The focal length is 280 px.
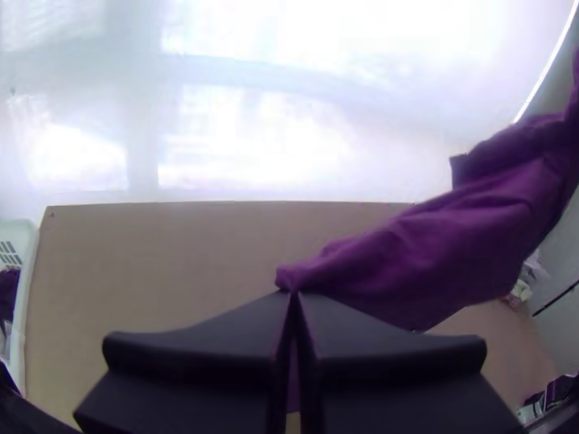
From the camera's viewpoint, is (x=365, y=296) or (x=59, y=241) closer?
(x=365, y=296)

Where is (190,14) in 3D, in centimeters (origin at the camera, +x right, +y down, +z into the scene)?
(-19.3, -39.4, 40.8)

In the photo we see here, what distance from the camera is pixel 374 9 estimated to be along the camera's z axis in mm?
482

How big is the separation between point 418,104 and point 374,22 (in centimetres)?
30.8

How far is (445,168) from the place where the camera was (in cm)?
98.7

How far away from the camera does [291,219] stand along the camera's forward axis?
558 mm

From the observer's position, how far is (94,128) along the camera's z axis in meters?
0.510

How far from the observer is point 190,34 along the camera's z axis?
0.443 metres

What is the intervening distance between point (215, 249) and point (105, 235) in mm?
204

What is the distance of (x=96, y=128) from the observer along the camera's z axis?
1.680 ft

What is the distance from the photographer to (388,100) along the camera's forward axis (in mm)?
696

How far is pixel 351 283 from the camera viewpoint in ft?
0.373

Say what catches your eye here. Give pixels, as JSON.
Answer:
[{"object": "shirt", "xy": [441, 250]}, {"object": "window", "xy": [248, 137]}]

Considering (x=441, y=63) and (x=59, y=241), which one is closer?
(x=59, y=241)

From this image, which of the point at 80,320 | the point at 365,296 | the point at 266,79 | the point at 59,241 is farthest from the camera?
the point at 266,79

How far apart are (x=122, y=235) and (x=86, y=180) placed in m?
0.345

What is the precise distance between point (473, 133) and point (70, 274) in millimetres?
1259

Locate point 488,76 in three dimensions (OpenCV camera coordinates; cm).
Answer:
(66.9, -47.9, 66.7)
